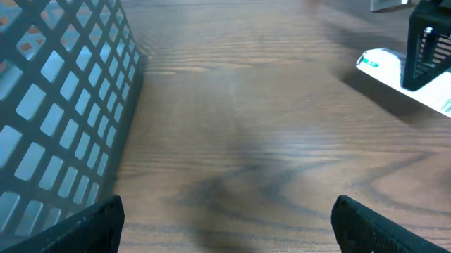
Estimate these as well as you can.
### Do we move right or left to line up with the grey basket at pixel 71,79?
To line up with the grey basket at pixel 71,79, the gripper must shift left.

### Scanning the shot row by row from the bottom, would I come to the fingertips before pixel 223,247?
No.

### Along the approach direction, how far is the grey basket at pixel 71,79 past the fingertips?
The fingertips would draw level with the grey basket at pixel 71,79 after a forward move of 0.131 metres.

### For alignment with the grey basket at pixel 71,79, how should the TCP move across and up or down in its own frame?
In the gripper frame, pointing the fingers straight at the grey basket at pixel 71,79 calls for a shift of 0.141 metres left and 0.021 metres up.

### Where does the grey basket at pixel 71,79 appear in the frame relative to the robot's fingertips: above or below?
In the frame, the grey basket at pixel 71,79 is above the robot's fingertips.

